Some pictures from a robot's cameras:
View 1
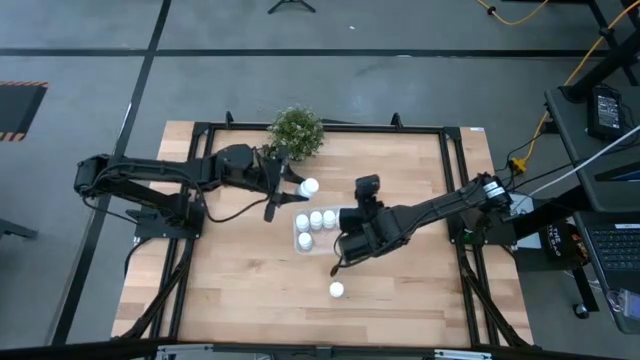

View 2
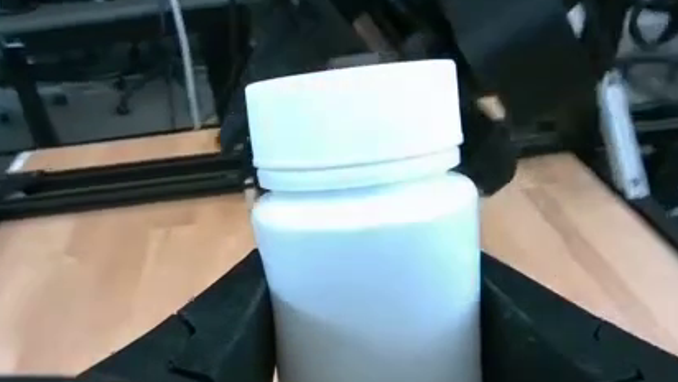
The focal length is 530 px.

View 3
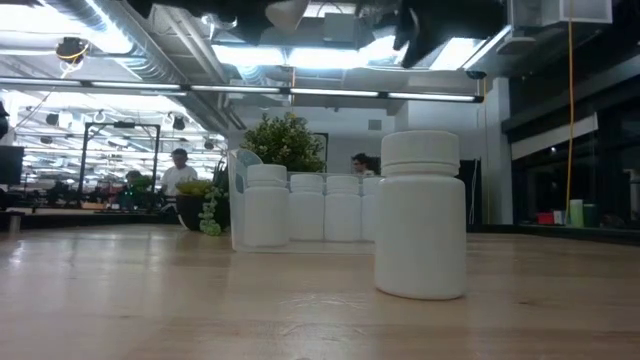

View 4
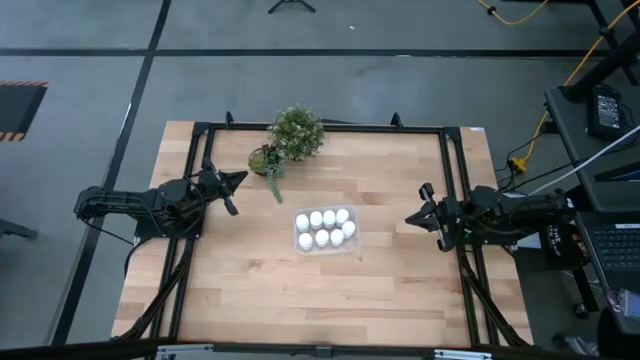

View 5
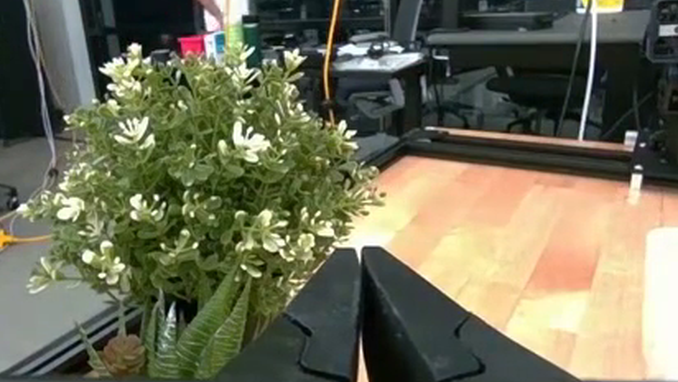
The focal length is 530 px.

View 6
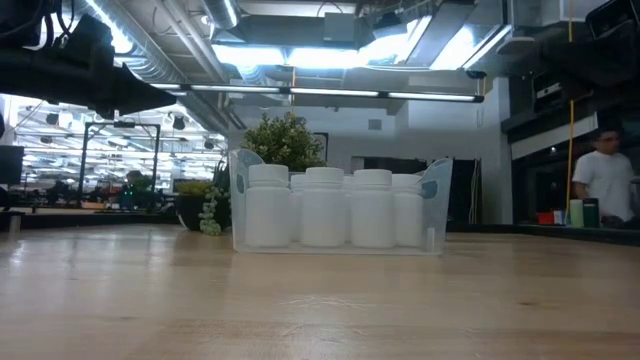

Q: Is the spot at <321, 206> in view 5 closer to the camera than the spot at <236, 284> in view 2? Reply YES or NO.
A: NO
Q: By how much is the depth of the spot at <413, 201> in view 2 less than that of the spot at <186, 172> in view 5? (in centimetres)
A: 16.8 cm
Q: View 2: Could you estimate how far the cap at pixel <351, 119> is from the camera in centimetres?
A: 7.7 cm
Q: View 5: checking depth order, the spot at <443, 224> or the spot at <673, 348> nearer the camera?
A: the spot at <673, 348>
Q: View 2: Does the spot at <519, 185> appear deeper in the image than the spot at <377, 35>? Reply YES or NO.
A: YES
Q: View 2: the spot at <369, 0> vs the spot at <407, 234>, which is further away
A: the spot at <369, 0>
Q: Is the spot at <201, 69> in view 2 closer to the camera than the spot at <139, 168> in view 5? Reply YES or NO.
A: NO
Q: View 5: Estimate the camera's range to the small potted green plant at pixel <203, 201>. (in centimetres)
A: 25.4 cm
